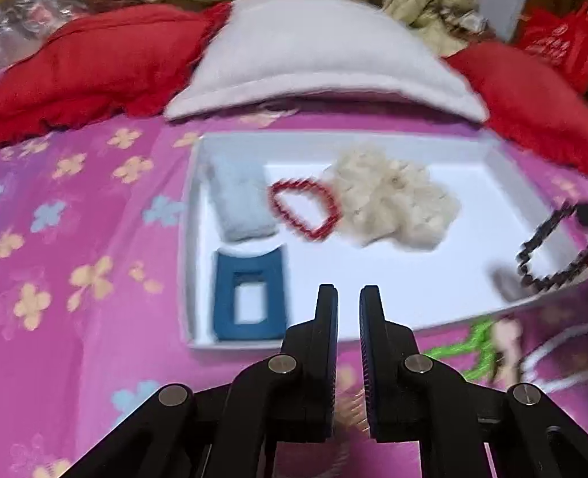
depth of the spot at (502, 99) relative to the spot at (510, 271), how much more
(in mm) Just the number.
178
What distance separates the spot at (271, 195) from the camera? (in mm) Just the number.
305
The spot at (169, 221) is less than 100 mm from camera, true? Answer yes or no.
No
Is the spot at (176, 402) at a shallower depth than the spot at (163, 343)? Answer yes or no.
Yes
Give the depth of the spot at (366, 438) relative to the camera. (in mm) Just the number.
183
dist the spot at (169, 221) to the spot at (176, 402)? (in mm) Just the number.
235
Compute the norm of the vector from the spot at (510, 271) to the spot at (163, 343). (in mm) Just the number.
291
